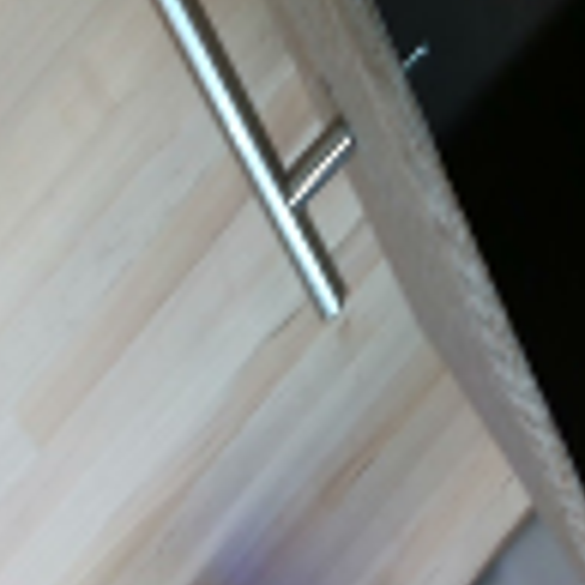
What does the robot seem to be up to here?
It looks like it's opening or closing a drawer or cabinet by its handle.
What's the distance to the handle @ [226, 99] from the camera position? Give it in cm. Round it. Leave out the unit.
23
Are the camera and the spot at pixel [69, 352] less than 130 cm apart? (yes/no)
Yes
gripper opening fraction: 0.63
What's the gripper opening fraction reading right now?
0.63
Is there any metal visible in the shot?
Yes, there is.
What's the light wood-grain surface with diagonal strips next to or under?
Under the silver bar handle, next to a wooden edge.
What is the true 3D distance from the handle @ [226, 99] to the spot at pixel [238, 437]? Give it in cm. Round it. Leave out the unit.
41
